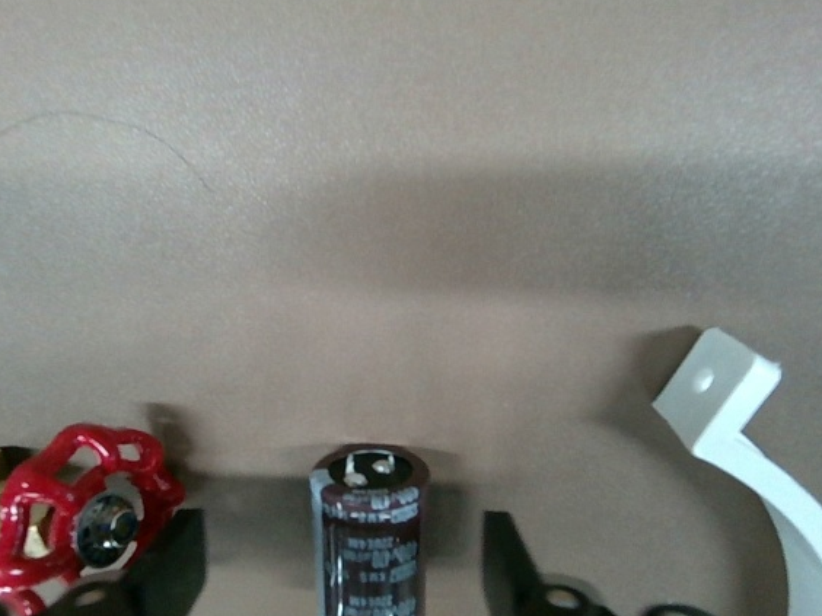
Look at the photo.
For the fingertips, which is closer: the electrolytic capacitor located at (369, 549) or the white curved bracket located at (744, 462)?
the electrolytic capacitor
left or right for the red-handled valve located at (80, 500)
left
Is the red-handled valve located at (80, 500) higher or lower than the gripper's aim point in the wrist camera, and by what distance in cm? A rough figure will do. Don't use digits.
up by three centimetres
